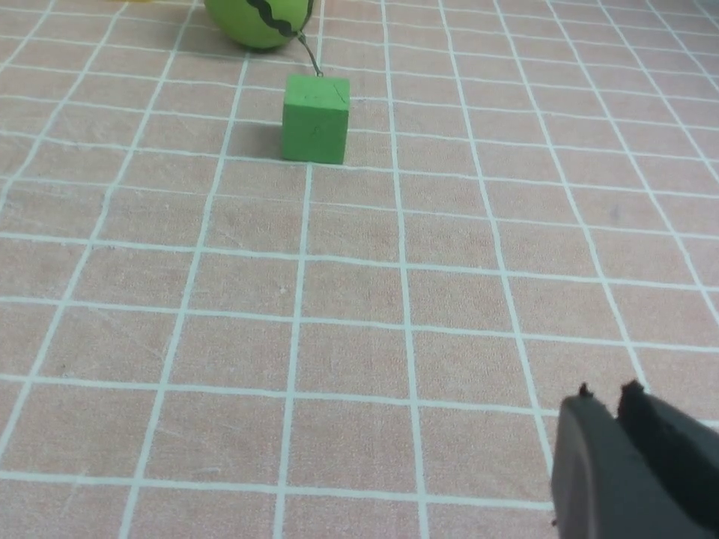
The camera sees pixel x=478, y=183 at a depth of 15.0 inches.
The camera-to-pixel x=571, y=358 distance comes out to 11.6 inches.
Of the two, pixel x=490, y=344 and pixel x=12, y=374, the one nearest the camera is pixel x=12, y=374.
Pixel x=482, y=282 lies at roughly 12.7 inches from the camera.
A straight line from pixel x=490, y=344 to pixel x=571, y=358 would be 1.4 inches long.
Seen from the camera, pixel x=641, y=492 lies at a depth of 3.3 inches.
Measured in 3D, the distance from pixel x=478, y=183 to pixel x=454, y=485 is 7.5 inches.
